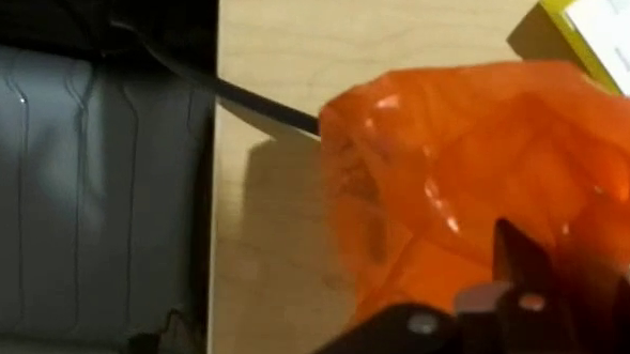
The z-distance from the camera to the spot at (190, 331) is 96 centimeters.
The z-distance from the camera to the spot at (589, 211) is 15 centimeters.
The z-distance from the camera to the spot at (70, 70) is 89 centimeters.
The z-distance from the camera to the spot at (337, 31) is 29 centimeters.
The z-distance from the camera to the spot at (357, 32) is 29 centimeters.
